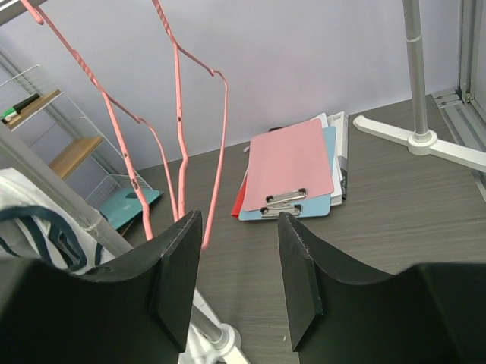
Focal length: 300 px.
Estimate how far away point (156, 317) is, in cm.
7.4
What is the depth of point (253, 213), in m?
0.706
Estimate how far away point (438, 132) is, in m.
0.669
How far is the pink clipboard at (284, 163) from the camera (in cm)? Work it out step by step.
Physical size ~ 21.4 cm
Endpoints: (248, 172), (326, 155)
Size in the image = sqrt((326 - 248)**2 + (172 - 155)**2) = 80 px
Depth = focal length * physical size / size in the image = 300 * 21.4 / 80 = 80.2 cm
